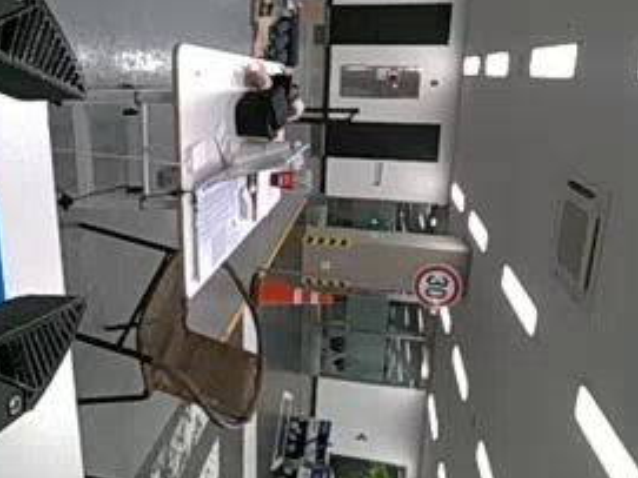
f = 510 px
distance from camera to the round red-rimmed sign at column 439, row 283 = 4.9 m
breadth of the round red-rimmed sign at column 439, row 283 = 0.5 m
